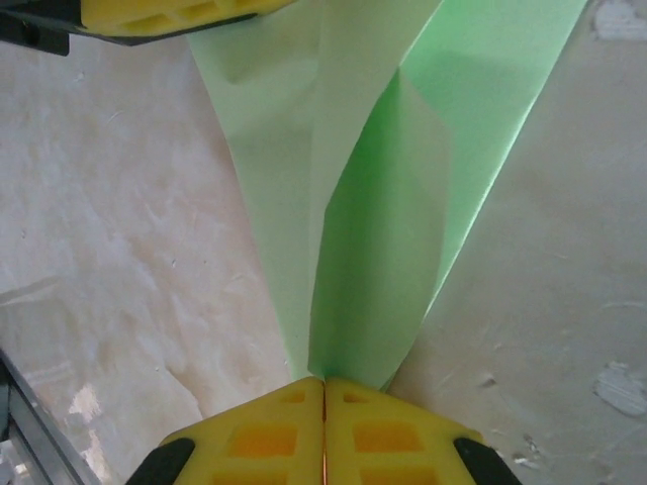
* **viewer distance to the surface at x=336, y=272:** 9.2 centimeters.
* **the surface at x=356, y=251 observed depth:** 8.9 centimeters.
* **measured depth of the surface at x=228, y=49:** 10.5 centimeters.
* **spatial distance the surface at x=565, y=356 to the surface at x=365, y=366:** 4.0 centimeters.
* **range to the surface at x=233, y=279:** 11.4 centimeters.
